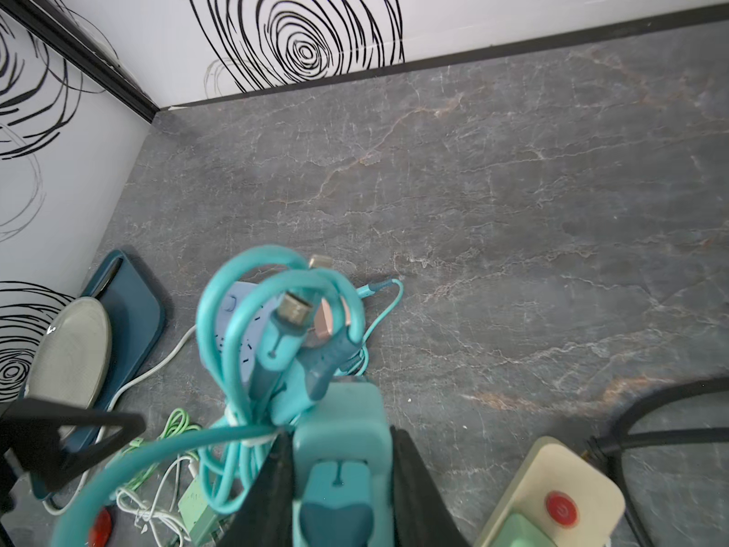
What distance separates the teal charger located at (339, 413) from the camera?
0.084m
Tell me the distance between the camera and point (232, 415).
0.087m
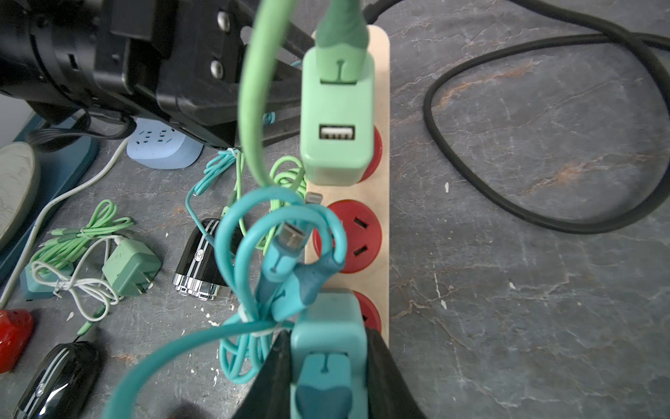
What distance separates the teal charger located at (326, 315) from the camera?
0.084m
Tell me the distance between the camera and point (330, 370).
0.071m
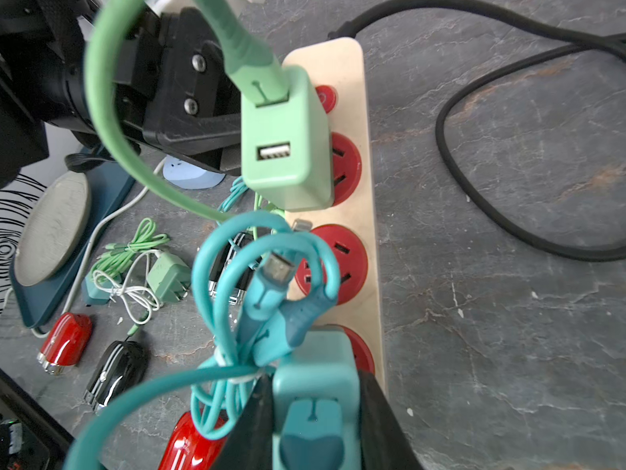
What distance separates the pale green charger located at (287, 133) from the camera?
0.095m
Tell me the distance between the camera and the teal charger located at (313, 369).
0.081m
